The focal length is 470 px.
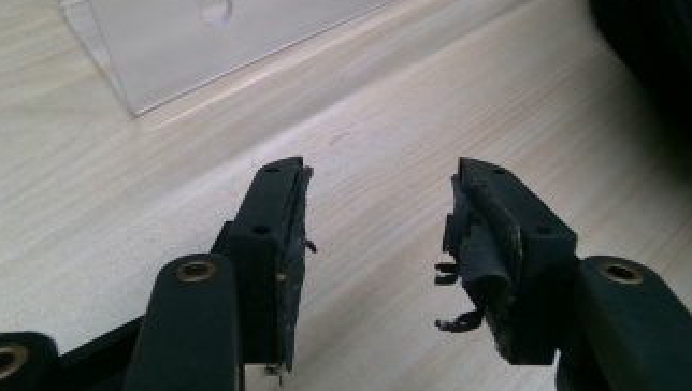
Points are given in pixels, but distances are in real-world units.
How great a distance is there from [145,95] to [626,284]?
154 mm

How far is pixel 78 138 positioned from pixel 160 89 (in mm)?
32

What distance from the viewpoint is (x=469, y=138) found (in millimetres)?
183

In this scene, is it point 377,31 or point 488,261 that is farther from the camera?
point 377,31

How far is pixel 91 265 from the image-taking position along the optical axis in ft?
0.457

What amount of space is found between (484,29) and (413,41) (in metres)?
0.038

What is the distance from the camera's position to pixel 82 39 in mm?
177

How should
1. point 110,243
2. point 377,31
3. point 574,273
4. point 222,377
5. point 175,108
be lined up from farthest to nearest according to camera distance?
point 377,31 > point 175,108 > point 110,243 > point 574,273 > point 222,377

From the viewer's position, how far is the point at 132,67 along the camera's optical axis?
0.150 meters

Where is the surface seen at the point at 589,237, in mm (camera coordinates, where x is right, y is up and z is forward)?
(88, -15, 170)

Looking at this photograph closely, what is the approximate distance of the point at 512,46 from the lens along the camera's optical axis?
212mm

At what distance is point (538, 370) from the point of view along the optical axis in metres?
0.144

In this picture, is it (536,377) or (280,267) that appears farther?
(536,377)

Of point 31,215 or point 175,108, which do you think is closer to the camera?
point 31,215

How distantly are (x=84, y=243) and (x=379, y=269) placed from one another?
0.091m

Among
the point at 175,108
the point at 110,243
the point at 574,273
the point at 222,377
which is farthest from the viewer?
the point at 175,108

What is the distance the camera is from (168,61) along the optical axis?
0.157m

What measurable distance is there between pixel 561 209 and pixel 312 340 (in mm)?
103

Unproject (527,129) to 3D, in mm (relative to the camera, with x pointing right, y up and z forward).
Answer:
(74, 27, 190)

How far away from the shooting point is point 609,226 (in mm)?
173

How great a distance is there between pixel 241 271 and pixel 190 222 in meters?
0.082

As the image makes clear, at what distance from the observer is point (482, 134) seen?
0.606ft

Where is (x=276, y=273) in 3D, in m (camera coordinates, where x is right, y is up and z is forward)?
(-0.011, -0.013, 0.075)
